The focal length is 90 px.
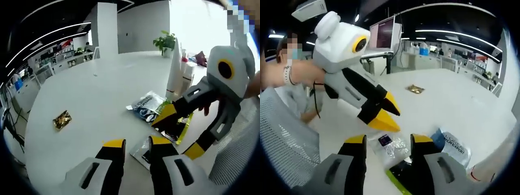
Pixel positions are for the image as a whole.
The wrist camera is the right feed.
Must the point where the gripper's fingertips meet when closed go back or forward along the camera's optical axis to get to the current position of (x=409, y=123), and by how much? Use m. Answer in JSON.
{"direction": "forward", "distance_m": 0.066}

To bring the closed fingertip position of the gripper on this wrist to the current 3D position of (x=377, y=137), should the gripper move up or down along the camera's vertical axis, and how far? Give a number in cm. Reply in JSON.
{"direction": "down", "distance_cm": 2.5}

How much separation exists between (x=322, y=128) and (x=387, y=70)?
2.103 feet

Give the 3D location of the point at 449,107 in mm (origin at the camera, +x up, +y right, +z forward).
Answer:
(-32, 204, 235)

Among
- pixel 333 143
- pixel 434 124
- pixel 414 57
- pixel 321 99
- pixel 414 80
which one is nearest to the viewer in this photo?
pixel 333 143

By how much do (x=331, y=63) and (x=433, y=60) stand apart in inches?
100.39

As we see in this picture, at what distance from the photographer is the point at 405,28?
11.823 feet

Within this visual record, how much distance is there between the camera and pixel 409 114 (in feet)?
0.717

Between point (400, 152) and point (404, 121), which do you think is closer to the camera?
point (400, 152)

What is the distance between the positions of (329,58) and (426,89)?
1.148ft

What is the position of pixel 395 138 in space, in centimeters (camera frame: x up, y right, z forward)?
(-8.1, 1.5, 16.0)

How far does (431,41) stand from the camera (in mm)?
3673

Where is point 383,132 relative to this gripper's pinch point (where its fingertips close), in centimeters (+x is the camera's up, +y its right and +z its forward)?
(-1.8, -2.2, 4.5)

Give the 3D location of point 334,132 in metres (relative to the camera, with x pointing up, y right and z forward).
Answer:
(-0.082, -0.127, 0.163)

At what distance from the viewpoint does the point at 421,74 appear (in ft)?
1.683

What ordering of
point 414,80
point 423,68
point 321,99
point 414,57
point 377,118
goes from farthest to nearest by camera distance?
point 414,57 > point 423,68 > point 414,80 > point 321,99 > point 377,118

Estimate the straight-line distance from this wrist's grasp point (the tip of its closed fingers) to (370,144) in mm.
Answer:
61

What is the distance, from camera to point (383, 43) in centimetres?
49.7

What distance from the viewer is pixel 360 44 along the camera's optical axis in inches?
3.71

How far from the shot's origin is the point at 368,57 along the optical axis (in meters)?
0.416

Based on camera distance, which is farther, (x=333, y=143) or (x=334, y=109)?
(x=334, y=109)

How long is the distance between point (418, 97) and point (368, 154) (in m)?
0.234

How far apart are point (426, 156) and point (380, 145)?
110 millimetres

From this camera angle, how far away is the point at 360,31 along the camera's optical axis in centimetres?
7.7

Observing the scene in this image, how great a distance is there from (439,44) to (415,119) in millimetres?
5126

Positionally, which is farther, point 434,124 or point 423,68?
point 423,68

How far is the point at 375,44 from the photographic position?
1.893 feet
